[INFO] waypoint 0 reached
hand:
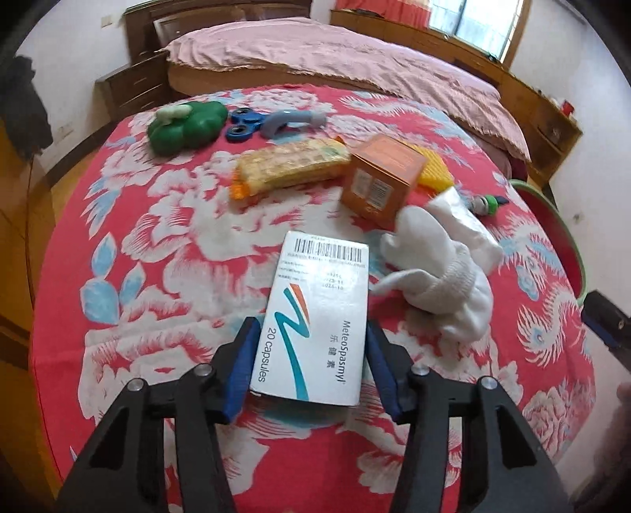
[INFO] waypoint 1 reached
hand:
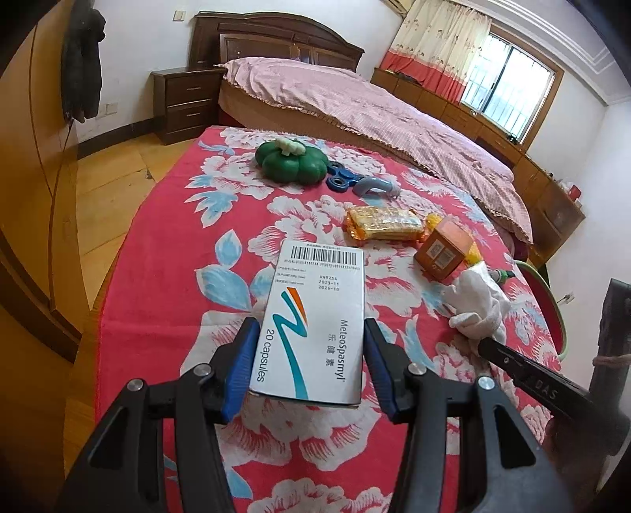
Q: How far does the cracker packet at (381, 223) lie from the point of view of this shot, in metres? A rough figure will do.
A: Approx. 0.24m.
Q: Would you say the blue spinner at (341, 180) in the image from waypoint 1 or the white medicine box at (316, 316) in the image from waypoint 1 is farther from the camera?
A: The blue spinner.
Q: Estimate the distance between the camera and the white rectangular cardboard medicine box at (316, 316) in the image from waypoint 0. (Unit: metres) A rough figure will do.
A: Approx. 0.11m.
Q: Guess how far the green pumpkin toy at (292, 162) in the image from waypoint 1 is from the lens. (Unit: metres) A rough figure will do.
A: Approx. 0.27m.
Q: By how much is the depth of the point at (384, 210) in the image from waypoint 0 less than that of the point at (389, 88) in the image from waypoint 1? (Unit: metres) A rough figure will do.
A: 2.46m.
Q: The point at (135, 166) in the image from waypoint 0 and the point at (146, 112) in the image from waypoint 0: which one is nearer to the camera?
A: The point at (135, 166) in the image from waypoint 0.
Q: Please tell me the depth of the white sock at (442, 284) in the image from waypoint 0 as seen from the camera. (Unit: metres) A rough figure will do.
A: Approx. 0.12m.
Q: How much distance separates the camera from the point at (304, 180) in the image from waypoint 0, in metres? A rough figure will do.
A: Approx. 0.18m.
